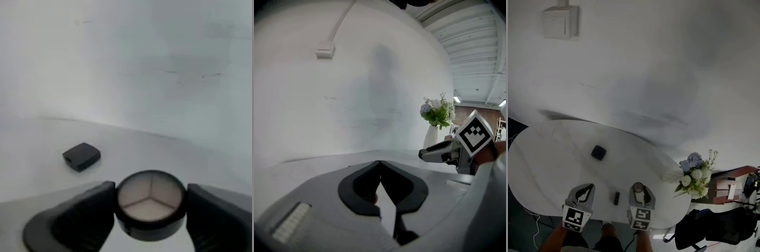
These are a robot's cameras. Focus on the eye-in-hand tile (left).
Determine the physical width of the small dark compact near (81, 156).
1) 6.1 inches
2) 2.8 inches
2
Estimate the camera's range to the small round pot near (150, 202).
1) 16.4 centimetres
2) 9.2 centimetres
2
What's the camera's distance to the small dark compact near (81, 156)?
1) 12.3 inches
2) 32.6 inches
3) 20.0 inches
1
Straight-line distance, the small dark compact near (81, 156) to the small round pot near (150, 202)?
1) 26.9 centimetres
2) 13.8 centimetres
1
